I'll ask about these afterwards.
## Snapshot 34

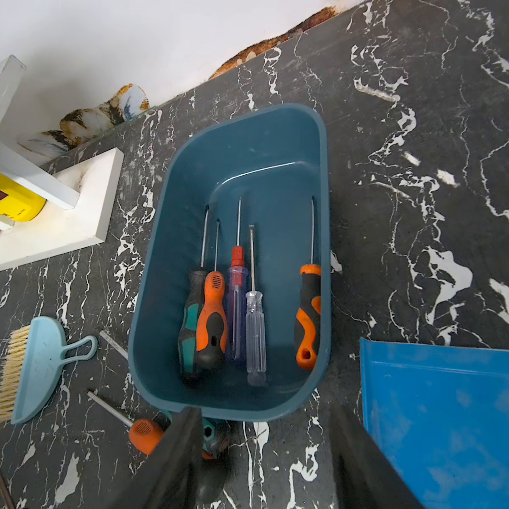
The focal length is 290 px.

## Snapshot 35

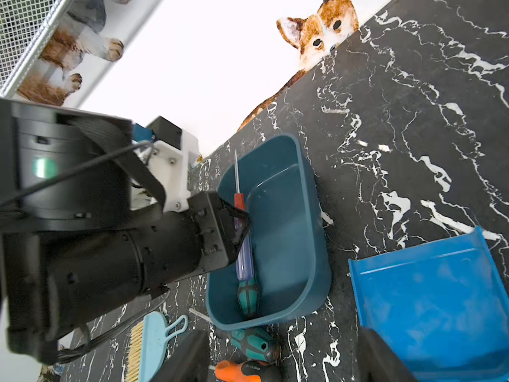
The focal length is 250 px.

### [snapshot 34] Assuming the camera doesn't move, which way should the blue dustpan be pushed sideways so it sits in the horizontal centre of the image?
left

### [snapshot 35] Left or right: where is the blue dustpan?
right

